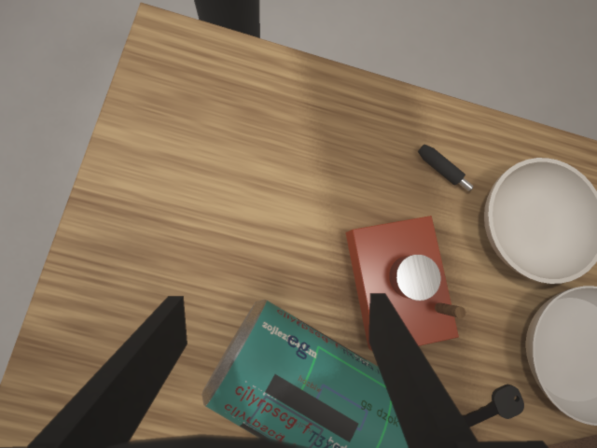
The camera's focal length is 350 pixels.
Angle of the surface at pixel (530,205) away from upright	90 deg
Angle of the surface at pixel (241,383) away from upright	81 deg
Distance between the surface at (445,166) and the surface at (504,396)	17 centimetres
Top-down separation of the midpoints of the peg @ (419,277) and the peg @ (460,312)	3 centimetres
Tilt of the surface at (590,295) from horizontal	60 deg
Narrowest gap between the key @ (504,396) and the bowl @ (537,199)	8 centimetres
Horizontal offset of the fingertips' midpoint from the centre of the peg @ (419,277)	9 centimetres
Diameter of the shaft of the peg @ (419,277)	3 centimetres
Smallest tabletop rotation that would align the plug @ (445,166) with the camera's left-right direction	39 deg
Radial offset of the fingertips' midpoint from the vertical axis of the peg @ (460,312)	11 centimetres
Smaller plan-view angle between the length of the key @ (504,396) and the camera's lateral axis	20 deg
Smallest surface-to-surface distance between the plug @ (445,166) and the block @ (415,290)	4 centimetres
